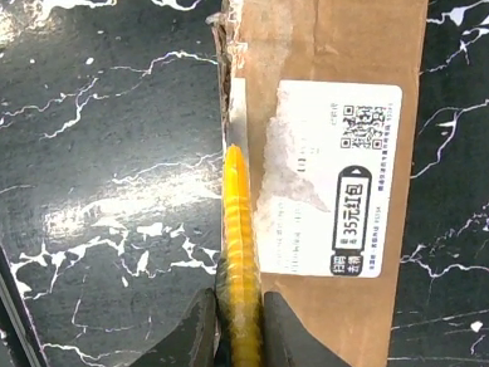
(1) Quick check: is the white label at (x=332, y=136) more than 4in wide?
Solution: No.
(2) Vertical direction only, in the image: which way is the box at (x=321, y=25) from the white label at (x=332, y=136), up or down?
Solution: Up.
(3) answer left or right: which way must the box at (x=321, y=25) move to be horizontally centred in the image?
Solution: Left.
